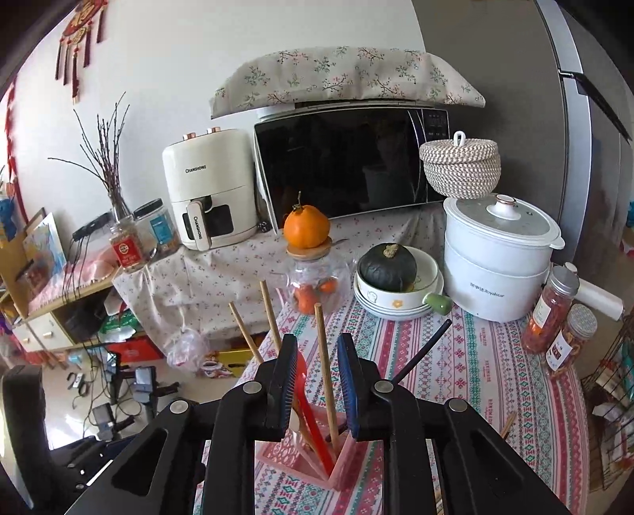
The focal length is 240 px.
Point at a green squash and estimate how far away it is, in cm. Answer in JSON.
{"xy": [388, 267], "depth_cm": 39.1}
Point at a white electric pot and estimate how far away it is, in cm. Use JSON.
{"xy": [500, 242], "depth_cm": 27.3}
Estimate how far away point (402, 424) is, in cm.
6.0
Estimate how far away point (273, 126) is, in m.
0.403
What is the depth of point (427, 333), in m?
0.381
